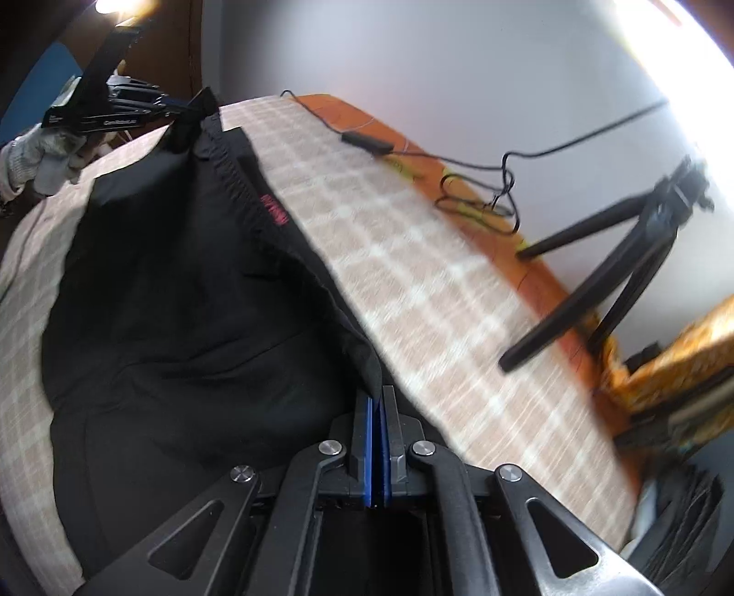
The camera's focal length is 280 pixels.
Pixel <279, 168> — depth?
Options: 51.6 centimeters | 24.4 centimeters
24.4 centimeters
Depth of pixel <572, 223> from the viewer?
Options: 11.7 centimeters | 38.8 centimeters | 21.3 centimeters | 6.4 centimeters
21.3 centimeters
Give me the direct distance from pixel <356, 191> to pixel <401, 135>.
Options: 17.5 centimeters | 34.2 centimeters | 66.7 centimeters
17.5 centimeters
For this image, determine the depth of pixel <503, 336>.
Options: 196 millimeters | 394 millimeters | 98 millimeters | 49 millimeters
196 millimeters
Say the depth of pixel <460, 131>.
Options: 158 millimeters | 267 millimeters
267 millimeters
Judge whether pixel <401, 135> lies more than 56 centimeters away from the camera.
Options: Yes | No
No
